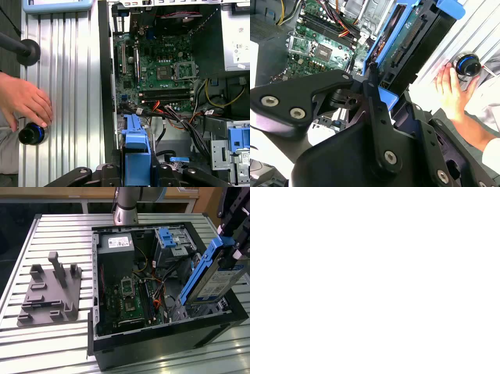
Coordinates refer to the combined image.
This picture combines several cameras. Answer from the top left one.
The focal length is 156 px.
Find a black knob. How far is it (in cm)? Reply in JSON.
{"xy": [31, 134], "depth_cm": 42.9}
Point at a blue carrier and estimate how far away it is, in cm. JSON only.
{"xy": [136, 150], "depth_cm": 13.0}
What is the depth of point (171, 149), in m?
0.47
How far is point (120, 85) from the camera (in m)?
0.46
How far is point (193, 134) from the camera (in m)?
0.37
